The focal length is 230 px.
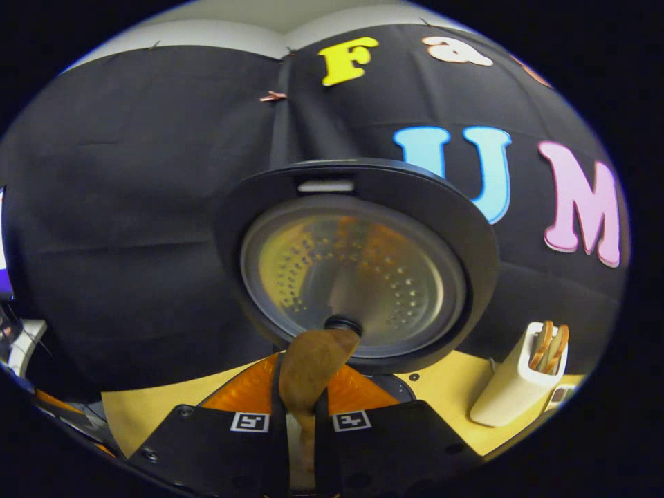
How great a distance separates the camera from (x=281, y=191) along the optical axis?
0.418 ft

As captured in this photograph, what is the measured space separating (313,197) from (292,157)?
70.3 cm

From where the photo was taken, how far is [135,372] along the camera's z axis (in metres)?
0.500

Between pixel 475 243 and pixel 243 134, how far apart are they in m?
0.914

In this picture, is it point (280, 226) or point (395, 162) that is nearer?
point (395, 162)

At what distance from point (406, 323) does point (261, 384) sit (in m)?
0.141

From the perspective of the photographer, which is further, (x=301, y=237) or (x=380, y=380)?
(x=380, y=380)

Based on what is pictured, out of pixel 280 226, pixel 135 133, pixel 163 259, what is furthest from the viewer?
pixel 163 259

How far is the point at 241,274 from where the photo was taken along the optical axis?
0.677ft

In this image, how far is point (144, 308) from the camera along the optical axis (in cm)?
62.8

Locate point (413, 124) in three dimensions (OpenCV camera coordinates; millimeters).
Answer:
(252, -400, 516)

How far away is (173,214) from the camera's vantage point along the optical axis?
68.5 centimetres

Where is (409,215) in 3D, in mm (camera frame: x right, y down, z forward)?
(44, -21, 117)

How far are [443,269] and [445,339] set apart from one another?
8.4cm

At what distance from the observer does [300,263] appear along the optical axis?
0.183 m

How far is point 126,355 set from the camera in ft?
1.617

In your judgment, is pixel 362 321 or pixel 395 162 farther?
pixel 362 321

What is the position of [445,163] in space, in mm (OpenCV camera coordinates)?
(308, -251, 490)

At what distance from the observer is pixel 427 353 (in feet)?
0.590

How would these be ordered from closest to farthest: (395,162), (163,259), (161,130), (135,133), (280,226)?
(395,162)
(280,226)
(135,133)
(161,130)
(163,259)

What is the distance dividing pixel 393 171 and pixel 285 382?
0.401ft

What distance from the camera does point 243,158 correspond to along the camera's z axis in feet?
2.493

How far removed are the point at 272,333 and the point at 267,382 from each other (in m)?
0.169
